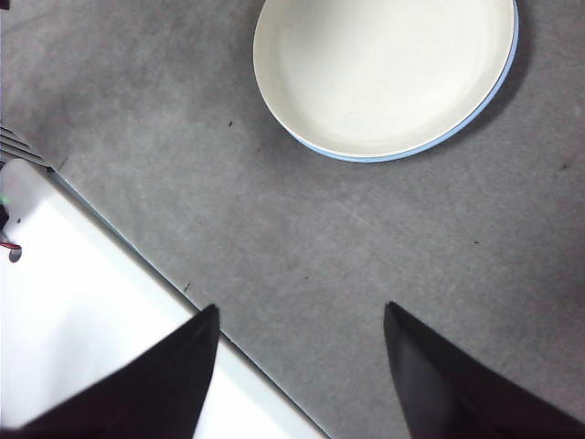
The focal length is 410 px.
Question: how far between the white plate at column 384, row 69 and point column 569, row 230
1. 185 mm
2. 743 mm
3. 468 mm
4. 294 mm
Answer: 1

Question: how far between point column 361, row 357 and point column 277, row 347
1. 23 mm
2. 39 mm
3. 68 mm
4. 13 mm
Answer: 3

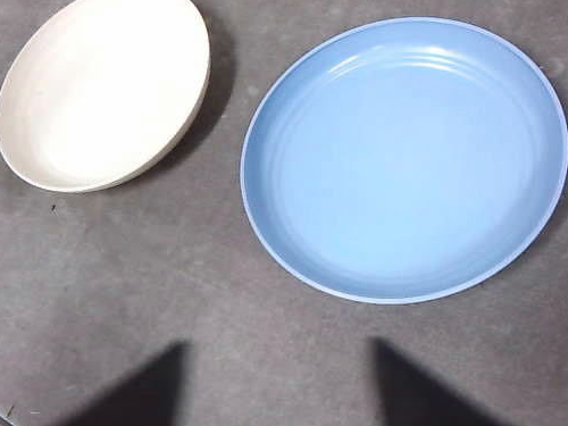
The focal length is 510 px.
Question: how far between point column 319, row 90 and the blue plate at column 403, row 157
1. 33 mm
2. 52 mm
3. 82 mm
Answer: 3

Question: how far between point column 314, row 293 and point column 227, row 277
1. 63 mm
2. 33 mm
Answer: 1

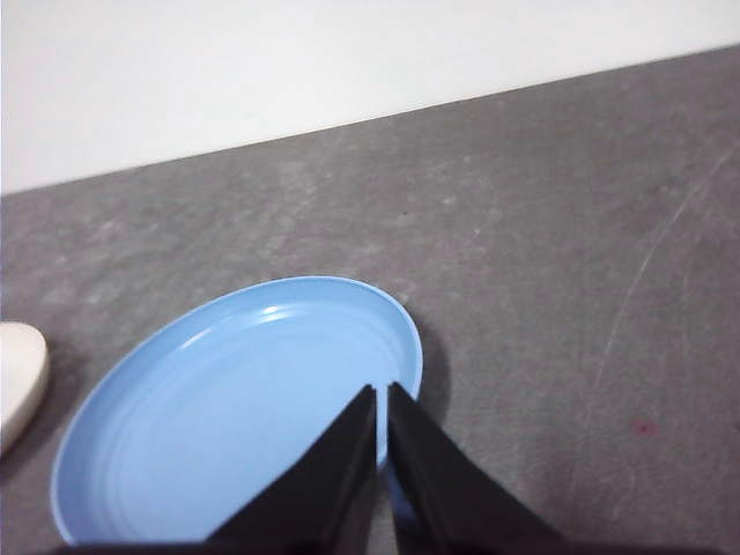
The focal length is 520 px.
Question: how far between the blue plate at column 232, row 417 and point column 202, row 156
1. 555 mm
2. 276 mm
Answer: 1

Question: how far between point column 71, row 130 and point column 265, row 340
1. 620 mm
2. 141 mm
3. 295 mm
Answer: 1

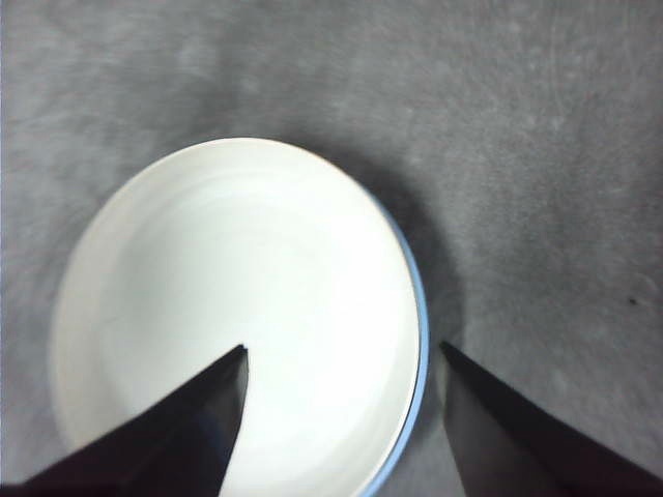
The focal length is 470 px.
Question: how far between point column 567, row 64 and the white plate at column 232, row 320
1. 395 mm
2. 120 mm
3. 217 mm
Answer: 3

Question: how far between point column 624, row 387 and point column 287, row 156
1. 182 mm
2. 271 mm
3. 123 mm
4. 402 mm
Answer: 1

